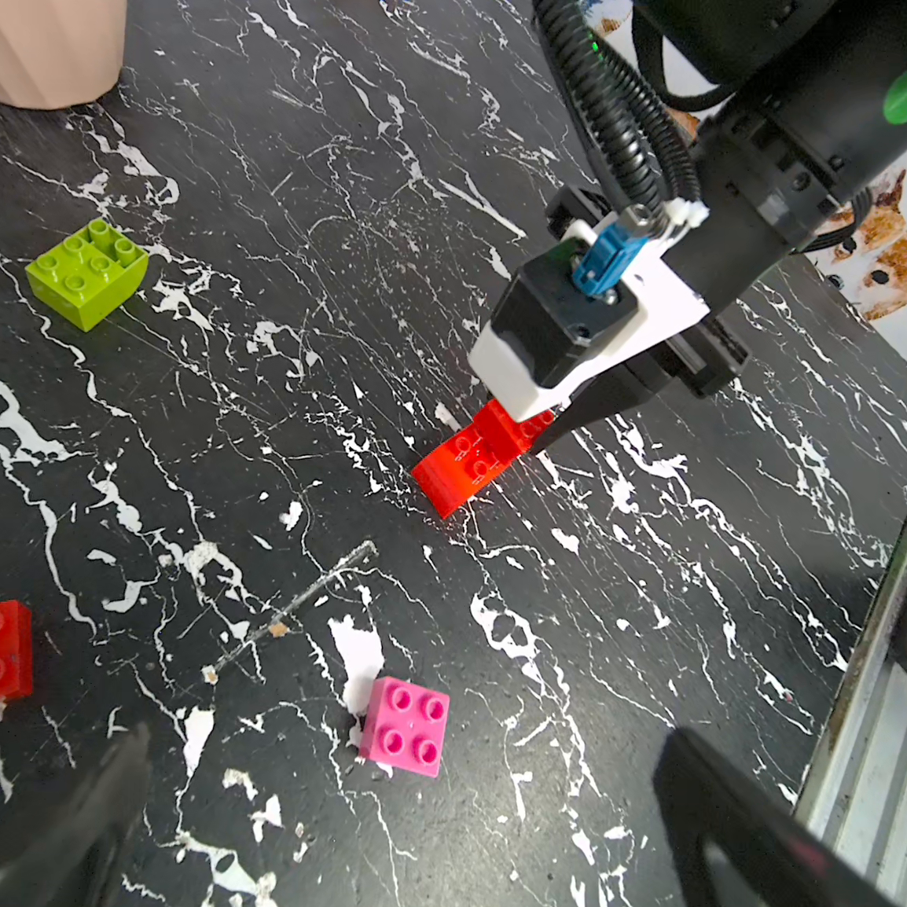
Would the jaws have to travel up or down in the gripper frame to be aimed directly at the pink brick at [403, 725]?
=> down
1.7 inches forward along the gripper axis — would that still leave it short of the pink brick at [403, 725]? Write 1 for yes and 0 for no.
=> 1
